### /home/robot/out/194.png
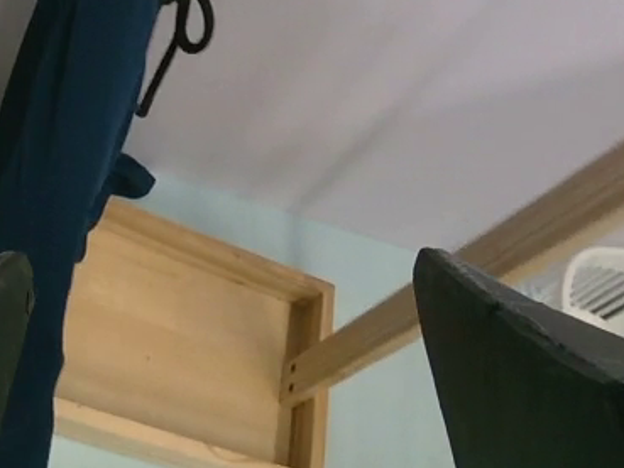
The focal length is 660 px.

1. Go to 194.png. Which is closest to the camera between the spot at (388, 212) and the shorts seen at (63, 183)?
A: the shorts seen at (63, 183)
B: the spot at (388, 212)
A: the shorts seen at (63, 183)
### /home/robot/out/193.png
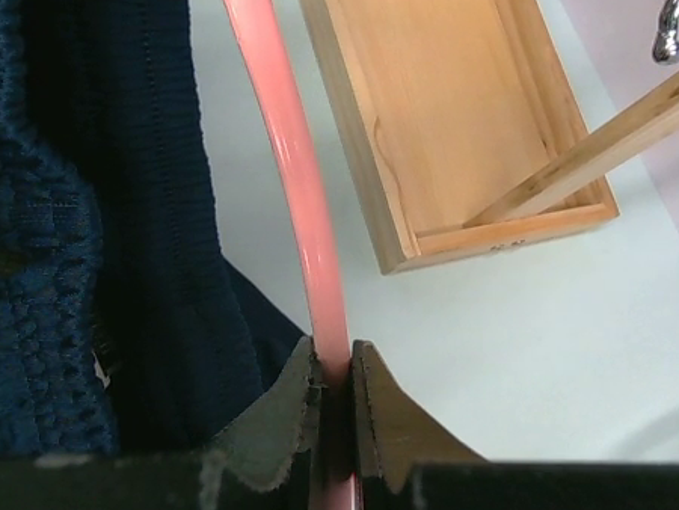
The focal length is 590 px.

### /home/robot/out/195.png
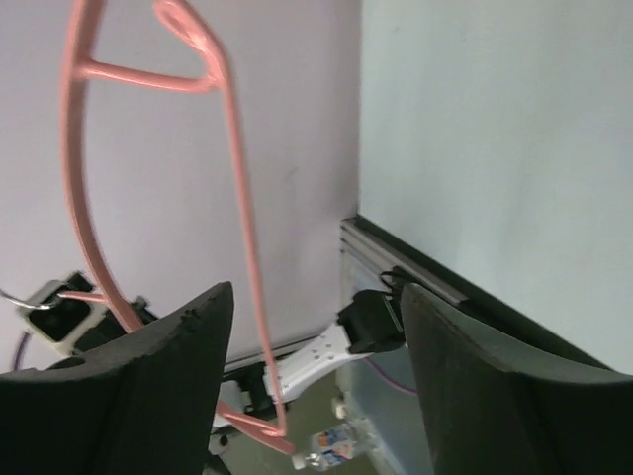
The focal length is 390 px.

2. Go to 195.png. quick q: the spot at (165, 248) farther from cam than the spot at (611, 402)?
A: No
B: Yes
B: Yes
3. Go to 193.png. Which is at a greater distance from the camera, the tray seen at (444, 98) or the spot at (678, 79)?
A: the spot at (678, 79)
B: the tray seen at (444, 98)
B: the tray seen at (444, 98)
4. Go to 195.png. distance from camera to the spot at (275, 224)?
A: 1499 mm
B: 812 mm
B: 812 mm
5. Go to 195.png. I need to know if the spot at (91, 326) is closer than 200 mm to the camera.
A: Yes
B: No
B: No
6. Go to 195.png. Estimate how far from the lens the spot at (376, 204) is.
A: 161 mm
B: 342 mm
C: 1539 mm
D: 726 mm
D: 726 mm
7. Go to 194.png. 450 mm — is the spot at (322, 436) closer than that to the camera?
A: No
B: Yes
A: No
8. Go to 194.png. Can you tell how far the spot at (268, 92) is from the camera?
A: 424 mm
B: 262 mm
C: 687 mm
C: 687 mm
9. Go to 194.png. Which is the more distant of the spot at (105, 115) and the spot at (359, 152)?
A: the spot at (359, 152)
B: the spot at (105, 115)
A: the spot at (359, 152)
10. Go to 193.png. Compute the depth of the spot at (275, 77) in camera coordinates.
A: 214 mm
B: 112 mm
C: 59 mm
B: 112 mm
